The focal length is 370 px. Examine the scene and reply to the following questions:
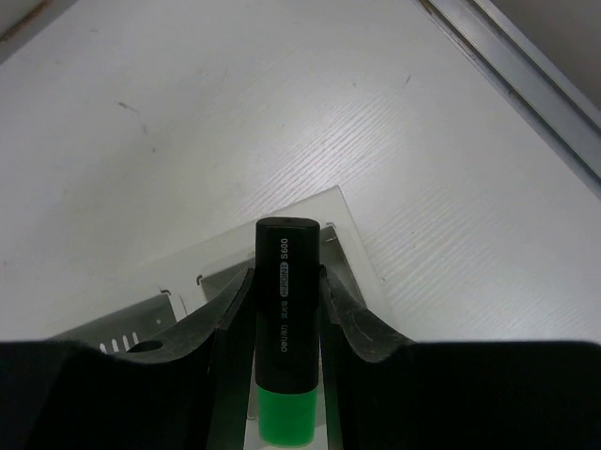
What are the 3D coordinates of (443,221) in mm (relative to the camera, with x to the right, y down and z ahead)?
(116, -5, 304)

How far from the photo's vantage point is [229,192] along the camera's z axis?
32.2cm

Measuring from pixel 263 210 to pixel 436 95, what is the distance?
177mm

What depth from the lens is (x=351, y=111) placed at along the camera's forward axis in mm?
319

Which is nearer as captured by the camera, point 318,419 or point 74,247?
point 318,419

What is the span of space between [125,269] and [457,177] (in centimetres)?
29.4

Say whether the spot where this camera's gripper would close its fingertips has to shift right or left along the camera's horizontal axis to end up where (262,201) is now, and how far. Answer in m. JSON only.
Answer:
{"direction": "left", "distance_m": 0.029}

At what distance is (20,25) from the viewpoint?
1.171 ft

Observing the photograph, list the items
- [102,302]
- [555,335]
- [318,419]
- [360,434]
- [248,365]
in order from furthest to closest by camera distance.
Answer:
[555,335], [102,302], [318,419], [248,365], [360,434]

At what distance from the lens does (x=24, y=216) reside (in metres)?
0.336

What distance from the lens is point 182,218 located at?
0.322 m

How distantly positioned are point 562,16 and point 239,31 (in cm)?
27.3

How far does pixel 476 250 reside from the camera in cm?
30.0

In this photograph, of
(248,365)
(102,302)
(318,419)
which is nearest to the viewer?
(248,365)

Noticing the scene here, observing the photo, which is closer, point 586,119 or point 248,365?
point 248,365

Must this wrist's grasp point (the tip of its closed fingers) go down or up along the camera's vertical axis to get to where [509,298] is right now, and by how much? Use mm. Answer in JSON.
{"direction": "down", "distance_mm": 38}

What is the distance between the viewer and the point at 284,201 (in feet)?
1.040

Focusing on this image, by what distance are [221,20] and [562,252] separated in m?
0.355

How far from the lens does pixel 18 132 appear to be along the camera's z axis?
0.345 metres

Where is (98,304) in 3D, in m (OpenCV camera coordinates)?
(-0.105, 0.040, 0.190)

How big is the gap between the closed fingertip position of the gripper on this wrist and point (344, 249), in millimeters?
40

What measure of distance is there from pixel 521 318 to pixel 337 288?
24.6 cm

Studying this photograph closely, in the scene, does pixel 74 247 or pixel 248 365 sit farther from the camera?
pixel 74 247

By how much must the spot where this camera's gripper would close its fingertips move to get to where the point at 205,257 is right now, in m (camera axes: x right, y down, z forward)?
(-0.044, -0.004, 0.038)

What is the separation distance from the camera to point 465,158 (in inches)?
12.12

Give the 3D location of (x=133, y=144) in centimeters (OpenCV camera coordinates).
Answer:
(-15.2, -7.5, 33.3)

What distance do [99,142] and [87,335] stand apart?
207 mm
